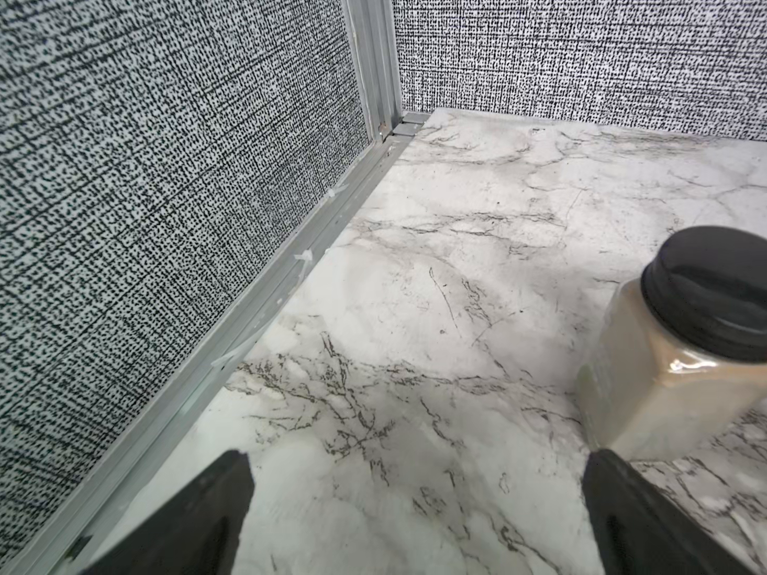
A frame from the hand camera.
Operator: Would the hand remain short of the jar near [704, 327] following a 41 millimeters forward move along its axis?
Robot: No
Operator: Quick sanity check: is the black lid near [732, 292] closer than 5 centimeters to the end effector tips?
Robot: No
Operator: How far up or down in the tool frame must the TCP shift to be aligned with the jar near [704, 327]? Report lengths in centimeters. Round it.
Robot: up 3
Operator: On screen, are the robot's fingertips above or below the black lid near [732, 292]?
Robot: Below
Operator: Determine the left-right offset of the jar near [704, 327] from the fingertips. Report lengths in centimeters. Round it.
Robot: right 8
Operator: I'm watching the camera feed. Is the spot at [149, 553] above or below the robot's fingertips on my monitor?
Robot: Below
